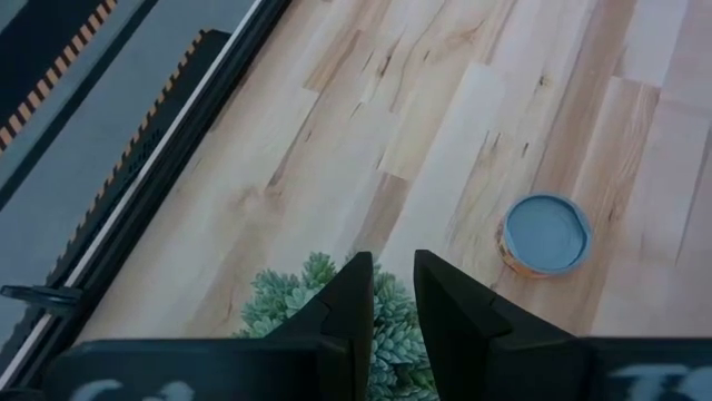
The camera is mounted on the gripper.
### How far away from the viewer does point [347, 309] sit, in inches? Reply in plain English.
The z-distance from the camera to point [347, 309] is 3 in.

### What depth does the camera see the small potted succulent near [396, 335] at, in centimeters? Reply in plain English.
Looking through the camera, the small potted succulent near [396, 335] is about 19 cm away.

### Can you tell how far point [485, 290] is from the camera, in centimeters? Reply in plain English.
Seen from the camera, point [485, 290] lies at a depth of 8 cm.

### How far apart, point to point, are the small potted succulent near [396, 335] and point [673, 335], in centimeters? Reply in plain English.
Going straight from the small potted succulent near [396, 335] to point [673, 335] covers 23 cm.

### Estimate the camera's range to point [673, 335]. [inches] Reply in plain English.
The range from the camera to point [673, 335] is 11 in.

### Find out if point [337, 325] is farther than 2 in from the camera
yes

